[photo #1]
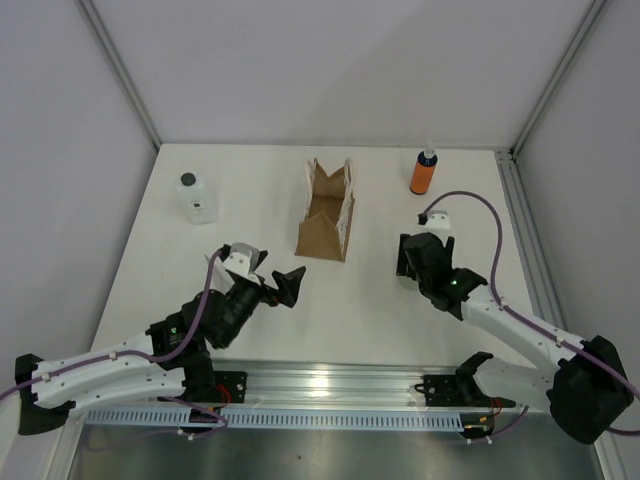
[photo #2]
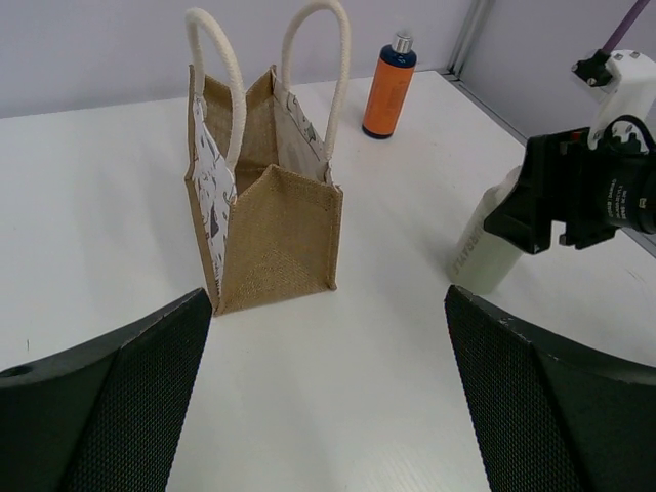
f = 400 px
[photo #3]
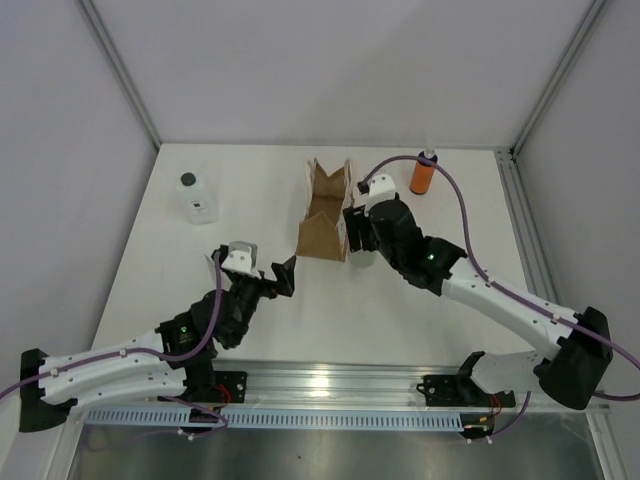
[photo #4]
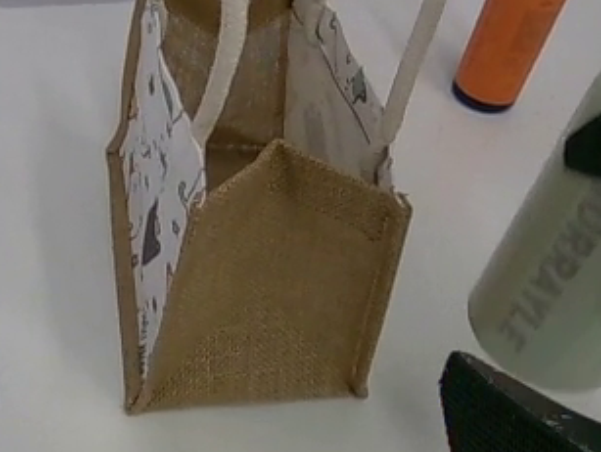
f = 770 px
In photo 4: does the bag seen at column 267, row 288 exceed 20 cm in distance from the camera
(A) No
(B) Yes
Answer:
(B) Yes
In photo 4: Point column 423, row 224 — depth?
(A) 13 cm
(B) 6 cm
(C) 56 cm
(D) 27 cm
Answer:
(C) 56 cm
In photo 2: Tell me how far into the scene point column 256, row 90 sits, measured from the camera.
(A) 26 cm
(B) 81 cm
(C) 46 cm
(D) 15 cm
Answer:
(C) 46 cm
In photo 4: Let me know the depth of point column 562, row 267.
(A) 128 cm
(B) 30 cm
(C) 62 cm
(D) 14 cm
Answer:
(B) 30 cm
